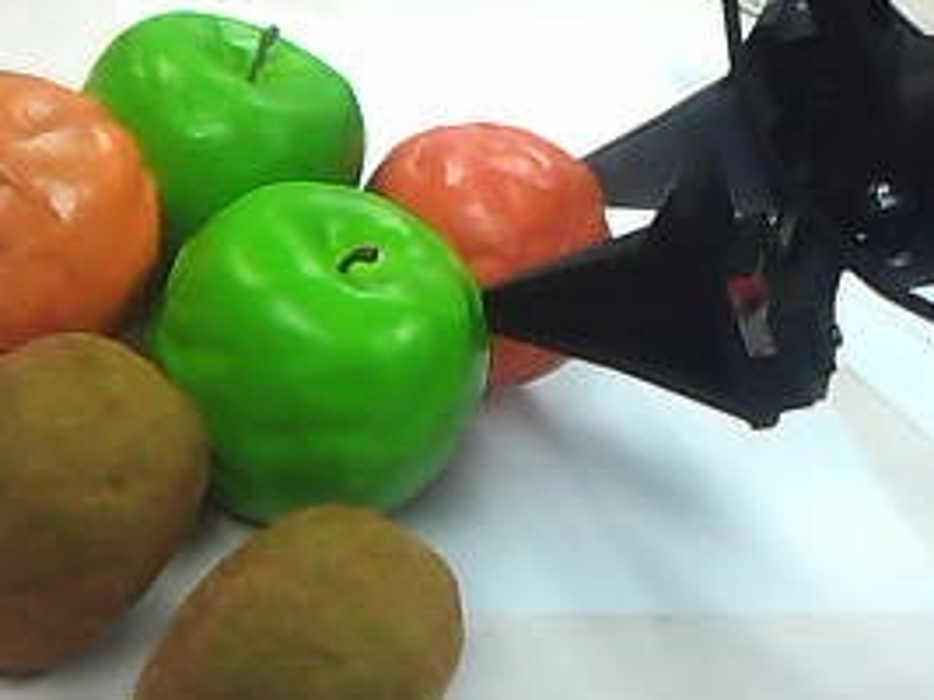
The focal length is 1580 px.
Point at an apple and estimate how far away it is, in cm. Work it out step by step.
Pixel: (323, 337)
Edge pixels: (159, 361), (483, 333)
Size in pixels = sqrt((483 - 159)^2 + (361 - 333)^2) = 325 px
True size ≈ 7.4 cm
Depth = focal length * true size / size in pixels = 1580 * 7.4 / 325 = 36.0 cm
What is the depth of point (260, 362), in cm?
34.2
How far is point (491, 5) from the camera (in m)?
0.685
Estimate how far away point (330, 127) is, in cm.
41.9
